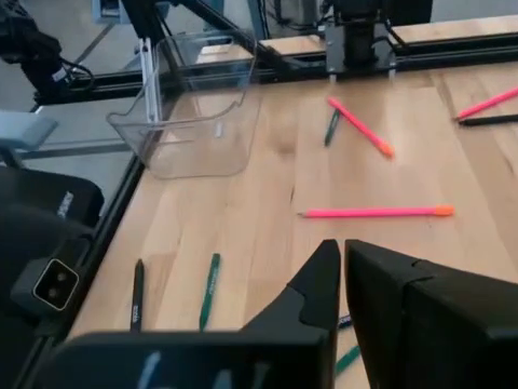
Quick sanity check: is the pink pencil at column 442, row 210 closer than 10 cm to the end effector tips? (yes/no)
No.
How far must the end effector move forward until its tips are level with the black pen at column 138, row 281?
Approximately 24.0 cm.
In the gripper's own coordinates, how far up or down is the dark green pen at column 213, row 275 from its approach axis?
16.7 cm down.
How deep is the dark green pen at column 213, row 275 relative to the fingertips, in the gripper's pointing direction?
Approximately 24.2 cm.
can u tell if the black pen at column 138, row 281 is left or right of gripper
Left.
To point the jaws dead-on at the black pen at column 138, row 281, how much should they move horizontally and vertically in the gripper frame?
20.9 cm left / 17.6 cm down.
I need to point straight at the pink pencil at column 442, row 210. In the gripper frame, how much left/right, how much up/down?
14.5 cm right / 11.0 cm down.
